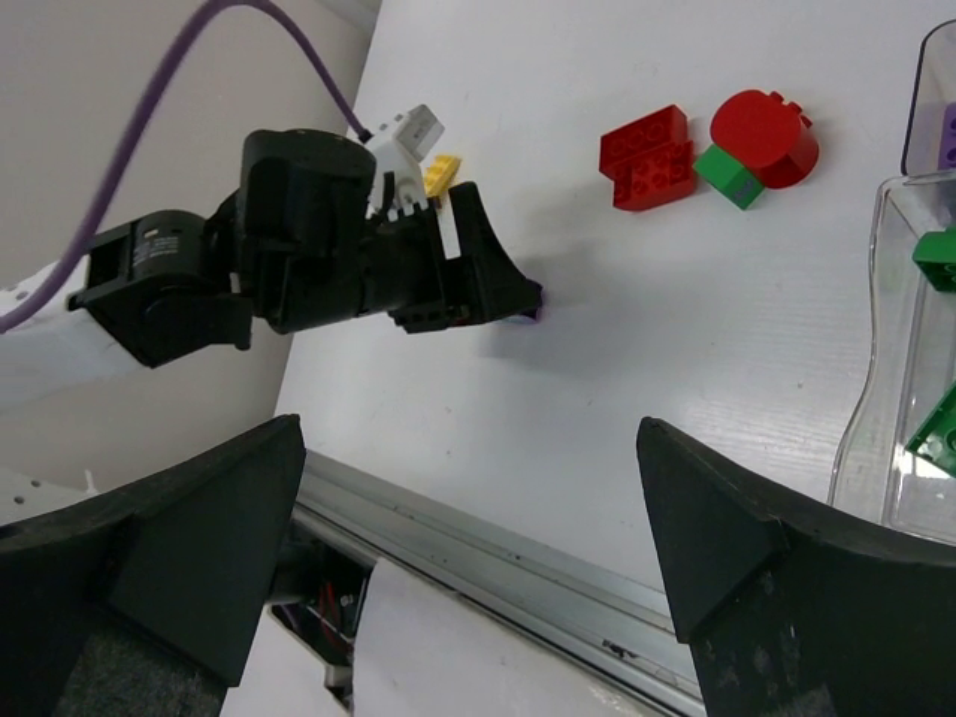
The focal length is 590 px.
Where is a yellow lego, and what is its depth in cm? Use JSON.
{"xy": [439, 175], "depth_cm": 62.7}
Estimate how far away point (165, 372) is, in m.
0.80
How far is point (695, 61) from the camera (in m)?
0.43
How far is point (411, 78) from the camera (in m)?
0.77
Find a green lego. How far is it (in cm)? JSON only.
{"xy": [714, 165], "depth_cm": 36.4}
